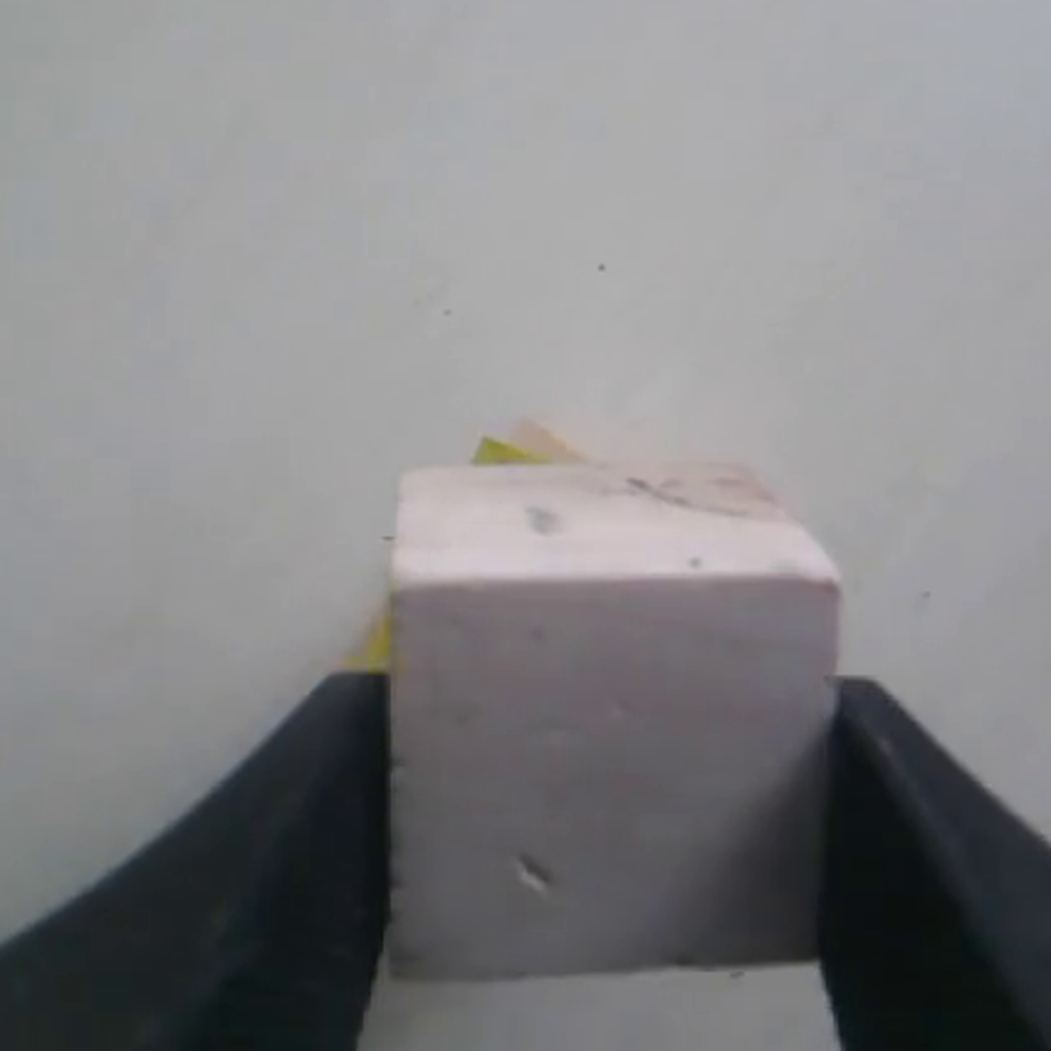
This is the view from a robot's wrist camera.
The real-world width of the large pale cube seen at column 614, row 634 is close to 3.8 cm.
